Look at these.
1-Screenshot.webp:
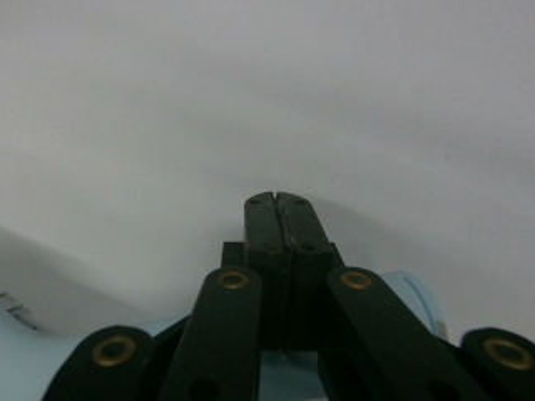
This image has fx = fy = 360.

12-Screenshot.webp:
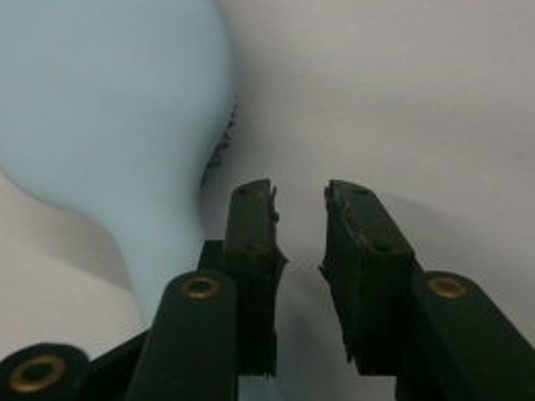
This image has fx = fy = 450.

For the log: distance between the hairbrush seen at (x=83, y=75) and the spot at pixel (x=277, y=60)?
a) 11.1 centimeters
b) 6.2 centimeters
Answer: b)
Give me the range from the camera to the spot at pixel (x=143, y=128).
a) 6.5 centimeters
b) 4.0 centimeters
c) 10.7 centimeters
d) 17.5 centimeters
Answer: c)
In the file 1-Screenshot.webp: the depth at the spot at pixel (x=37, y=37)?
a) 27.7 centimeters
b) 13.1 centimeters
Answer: b)
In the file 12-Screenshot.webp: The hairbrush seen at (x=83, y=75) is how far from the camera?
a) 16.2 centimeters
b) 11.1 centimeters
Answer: b)
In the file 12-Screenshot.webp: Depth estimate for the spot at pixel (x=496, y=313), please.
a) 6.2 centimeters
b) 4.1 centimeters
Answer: a)
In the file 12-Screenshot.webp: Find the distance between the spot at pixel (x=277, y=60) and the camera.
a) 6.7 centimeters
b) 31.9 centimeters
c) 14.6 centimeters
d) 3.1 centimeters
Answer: c)
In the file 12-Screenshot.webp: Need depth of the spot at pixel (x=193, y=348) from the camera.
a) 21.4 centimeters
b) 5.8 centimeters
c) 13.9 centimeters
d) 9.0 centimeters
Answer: b)
